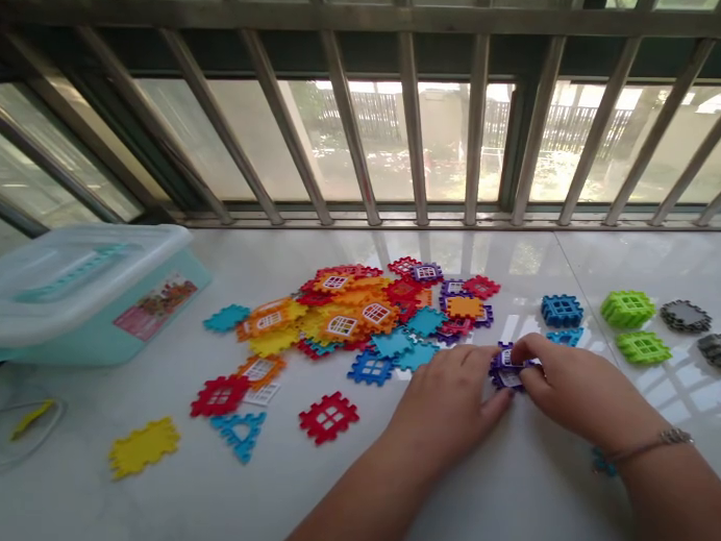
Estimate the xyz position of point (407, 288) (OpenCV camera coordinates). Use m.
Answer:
(0.076, 0.039, 0.523)

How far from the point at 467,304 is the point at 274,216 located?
0.473 m

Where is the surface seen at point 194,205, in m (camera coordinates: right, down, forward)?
(-0.331, -0.184, 0.812)

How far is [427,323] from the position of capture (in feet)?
1.489

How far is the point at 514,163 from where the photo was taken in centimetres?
54.3

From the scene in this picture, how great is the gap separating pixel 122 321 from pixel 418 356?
1.206 ft

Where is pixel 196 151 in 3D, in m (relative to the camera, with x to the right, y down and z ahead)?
(-0.839, -0.857, 2.060)

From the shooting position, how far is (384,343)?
448mm

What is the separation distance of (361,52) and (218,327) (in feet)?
1.860

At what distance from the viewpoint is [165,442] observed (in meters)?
0.427

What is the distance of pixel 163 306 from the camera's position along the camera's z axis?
0.561 metres

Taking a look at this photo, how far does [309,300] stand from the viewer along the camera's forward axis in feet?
1.711

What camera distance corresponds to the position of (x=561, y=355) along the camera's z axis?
0.280 metres

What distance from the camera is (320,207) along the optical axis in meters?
0.684

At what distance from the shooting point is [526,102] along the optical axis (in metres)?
0.456
